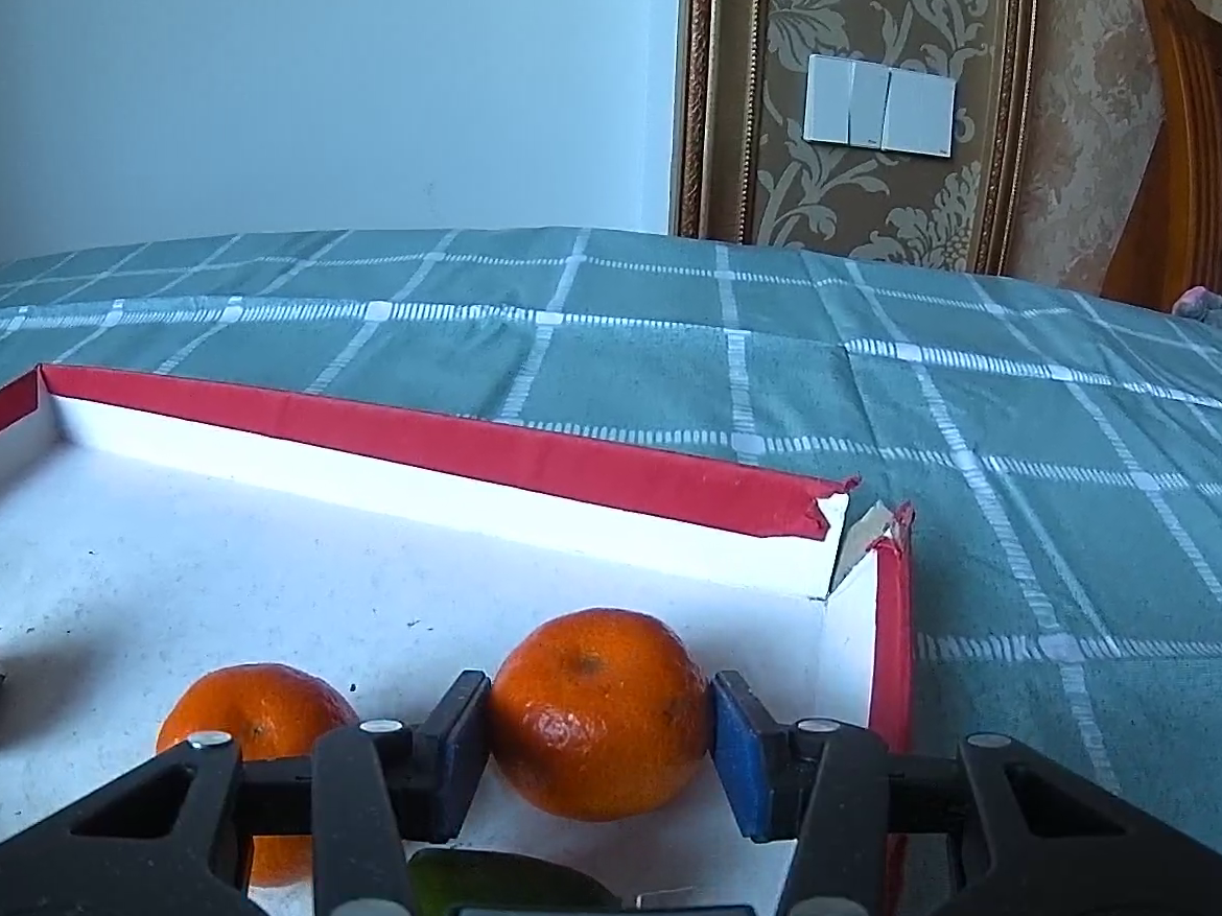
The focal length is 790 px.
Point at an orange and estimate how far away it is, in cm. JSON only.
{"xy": [600, 713], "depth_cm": 14.1}
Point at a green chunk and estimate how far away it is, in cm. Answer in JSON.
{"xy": [449, 878], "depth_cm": 11.3}
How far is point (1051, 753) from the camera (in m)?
0.167
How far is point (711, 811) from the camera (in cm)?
15.6
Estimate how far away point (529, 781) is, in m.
0.143
